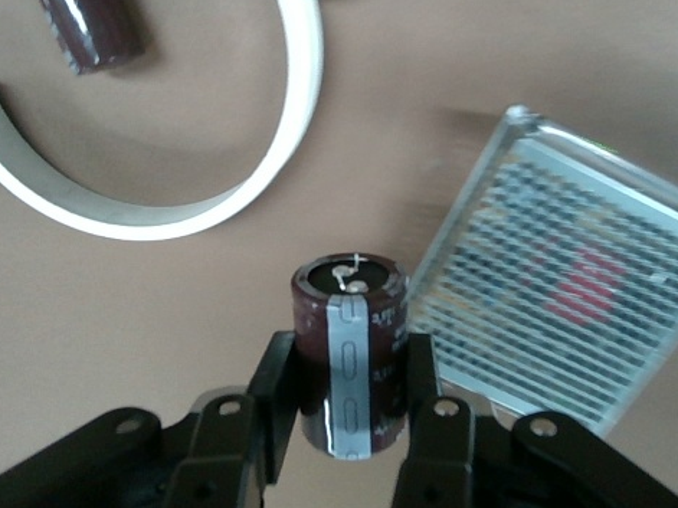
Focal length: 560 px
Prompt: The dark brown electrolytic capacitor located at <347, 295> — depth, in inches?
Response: 5.5 inches

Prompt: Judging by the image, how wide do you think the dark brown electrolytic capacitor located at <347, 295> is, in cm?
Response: 2.8 centimeters

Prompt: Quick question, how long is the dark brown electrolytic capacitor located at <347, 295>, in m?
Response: 0.054 meters

